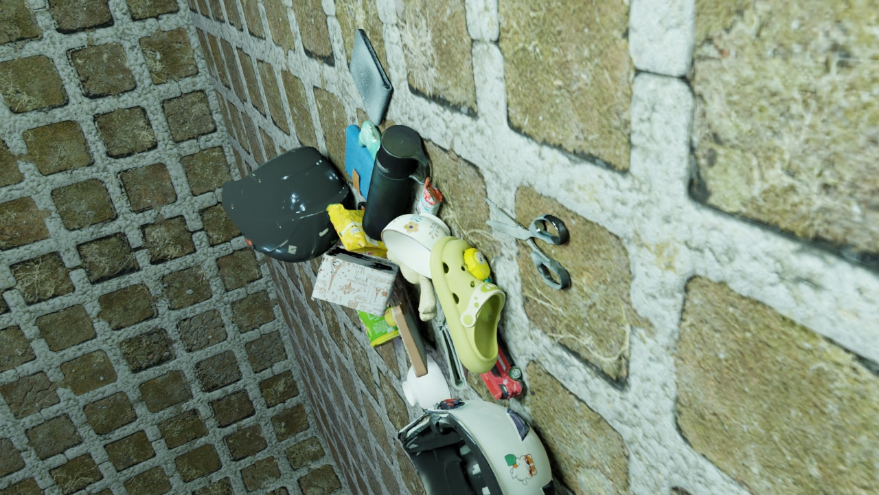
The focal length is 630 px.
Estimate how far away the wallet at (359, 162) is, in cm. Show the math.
Edges: (359, 128), (359, 192)
True size across the view ≈ 11.6 cm
Size in pixels = 192 - 128 = 64 px
Distance = focal length * true size / size in pixels = 630 * 11.6 / 64 = 114.2 cm
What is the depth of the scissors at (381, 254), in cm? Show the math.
Edges: (364, 234), (393, 292)
True size across the view ≈ 13.2 cm
Size in pixels = sqrt((393 - 364)^2 + (292 - 234)^2) = 65 px
Distance = focal length * true size / size in pixels = 630 * 13.2 / 65 = 127.9 cm
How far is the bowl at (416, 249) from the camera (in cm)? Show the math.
Edges: (396, 217), (430, 278)
True size across the view ≈ 10.2 cm
Size in pixels = sqrt((430 - 396)^2 + (278 - 217)^2) = 70 px
Distance = focal length * true size / size in pixels = 630 * 10.2 / 70 = 91.8 cm
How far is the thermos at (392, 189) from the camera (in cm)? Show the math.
Edges: (404, 125), (380, 240)
True size across the view ≈ 18.5 cm
Size in pixels = sqrt((404 - 380)^2 + (240 - 125)^2) = 117 px
Distance = focal length * true size / size in pixels = 630 * 18.5 / 117 = 99.6 cm
